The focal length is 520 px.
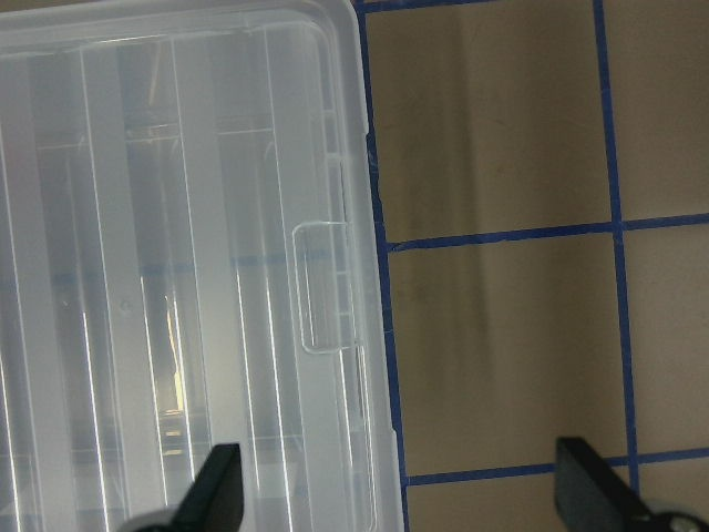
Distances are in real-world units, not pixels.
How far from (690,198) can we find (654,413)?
22.1 cm

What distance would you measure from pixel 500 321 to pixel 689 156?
0.251 m

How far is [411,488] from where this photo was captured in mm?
526

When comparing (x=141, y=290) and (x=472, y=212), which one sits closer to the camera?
(x=141, y=290)

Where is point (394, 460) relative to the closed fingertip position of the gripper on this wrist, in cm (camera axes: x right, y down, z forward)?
(1.6, 8.5, 21.8)

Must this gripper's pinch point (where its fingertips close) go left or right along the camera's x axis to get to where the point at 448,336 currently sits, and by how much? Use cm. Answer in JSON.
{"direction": "right", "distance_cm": 8.0}

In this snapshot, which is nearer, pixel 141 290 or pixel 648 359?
pixel 141 290

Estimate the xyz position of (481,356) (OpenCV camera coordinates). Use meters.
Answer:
(0.126, 0.091, 0.521)

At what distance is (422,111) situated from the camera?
20.12 inches

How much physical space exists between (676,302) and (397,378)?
0.959ft

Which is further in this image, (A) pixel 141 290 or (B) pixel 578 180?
(B) pixel 578 180

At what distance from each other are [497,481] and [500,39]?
0.445m

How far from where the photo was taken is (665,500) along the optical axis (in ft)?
1.727

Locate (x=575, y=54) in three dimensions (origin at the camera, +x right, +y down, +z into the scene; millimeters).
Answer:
(217, -209, 509)

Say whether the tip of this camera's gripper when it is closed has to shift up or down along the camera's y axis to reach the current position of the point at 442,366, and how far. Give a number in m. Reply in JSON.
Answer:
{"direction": "down", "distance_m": 0.044}

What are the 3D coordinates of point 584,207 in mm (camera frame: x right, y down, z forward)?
(228, -58, 515)

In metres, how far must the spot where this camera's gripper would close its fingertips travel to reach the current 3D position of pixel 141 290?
0.373

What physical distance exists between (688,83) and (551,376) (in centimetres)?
32.3

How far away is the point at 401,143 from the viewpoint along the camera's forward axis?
1.680ft

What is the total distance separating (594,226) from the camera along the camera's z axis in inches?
20.33

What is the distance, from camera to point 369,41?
20.01 inches

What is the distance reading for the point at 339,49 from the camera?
13.99 inches

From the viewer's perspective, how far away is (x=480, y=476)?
527 mm

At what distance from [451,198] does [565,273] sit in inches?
5.40

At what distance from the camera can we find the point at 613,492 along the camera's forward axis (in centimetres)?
11.5
